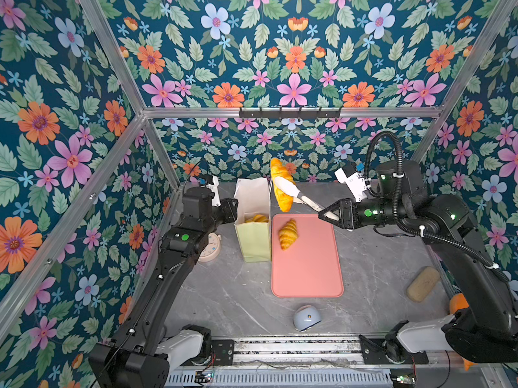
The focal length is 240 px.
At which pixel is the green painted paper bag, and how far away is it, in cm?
(253, 222), 76.1 cm
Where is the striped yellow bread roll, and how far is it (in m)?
(258, 218), 0.952 m
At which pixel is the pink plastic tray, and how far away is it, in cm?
(305, 263), 96.6 cm
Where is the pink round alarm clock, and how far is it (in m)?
(210, 253), 0.951 m
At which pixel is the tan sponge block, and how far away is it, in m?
(418, 289), 0.856 m
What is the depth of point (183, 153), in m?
1.125
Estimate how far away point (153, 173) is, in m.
1.086
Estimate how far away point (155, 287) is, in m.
0.444
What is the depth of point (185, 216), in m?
0.544
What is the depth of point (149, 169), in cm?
105.3
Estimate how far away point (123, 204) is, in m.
0.883
